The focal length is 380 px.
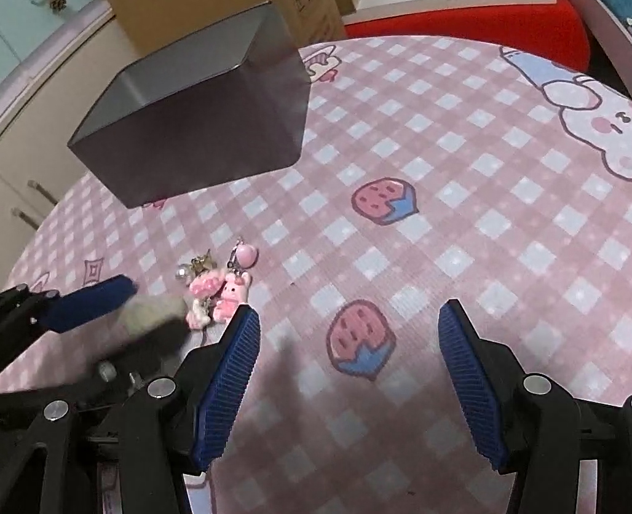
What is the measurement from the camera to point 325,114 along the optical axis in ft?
0.75

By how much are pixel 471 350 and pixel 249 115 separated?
15.3 cm

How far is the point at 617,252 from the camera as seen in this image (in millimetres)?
117

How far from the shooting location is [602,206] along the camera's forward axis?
0.422 feet

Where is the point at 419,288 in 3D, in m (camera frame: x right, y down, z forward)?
(0.041, 0.013, 0.146)

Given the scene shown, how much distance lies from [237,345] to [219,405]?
2.2 centimetres

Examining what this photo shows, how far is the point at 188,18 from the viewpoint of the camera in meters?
0.72

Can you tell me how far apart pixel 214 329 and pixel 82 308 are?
77 mm

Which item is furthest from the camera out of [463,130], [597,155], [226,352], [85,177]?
[85,177]

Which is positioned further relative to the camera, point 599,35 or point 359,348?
point 599,35

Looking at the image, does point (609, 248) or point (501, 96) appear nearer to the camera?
point (609, 248)

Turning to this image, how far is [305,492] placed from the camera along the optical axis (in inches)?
4.74

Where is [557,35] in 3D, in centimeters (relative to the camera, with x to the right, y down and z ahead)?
(73.3, -66.6, 83.9)

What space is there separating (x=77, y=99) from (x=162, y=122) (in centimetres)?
77.3

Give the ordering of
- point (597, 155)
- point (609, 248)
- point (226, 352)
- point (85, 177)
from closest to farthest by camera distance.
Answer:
1. point (226, 352)
2. point (609, 248)
3. point (597, 155)
4. point (85, 177)

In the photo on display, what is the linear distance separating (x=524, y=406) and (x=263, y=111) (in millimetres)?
171

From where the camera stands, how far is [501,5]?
85.5 cm

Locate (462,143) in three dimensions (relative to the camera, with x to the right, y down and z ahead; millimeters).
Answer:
(74, -56, 175)

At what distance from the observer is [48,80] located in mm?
632

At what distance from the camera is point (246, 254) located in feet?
0.59

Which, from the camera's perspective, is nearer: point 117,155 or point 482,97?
point 482,97

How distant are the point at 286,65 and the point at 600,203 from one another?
18.9cm

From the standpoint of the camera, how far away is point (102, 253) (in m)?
0.24
